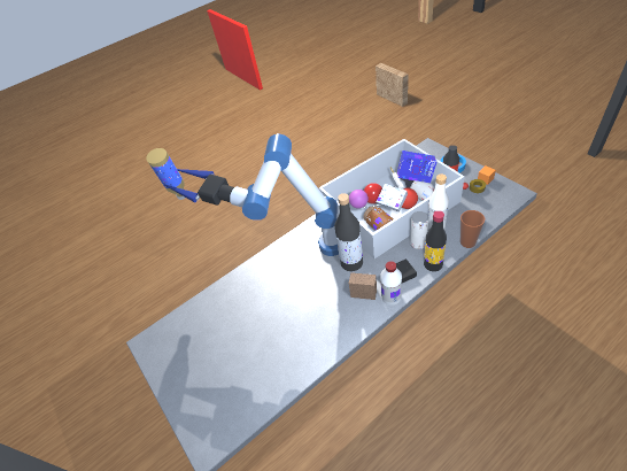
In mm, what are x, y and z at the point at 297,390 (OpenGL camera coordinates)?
(-42, -422, -1147)

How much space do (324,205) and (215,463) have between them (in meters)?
0.761

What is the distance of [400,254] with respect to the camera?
1399mm

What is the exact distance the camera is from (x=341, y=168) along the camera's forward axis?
2671 mm

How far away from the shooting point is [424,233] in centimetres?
134.4

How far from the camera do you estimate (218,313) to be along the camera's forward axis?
4.439 feet

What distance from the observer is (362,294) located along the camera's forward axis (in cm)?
129.0

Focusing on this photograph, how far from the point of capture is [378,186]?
1522 mm

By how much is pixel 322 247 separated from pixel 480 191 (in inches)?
24.32

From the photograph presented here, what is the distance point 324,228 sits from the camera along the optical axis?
1340 millimetres

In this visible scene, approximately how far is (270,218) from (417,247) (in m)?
1.235

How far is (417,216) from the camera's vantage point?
4.329ft

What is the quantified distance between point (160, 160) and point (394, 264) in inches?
28.24

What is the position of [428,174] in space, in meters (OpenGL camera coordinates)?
(0.406, 0.216, -1.479)

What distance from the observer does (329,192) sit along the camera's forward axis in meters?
1.529

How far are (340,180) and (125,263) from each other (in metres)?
1.496

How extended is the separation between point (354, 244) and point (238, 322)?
0.437 metres

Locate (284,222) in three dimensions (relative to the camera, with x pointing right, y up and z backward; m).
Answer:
(-0.168, 0.076, -2.430)
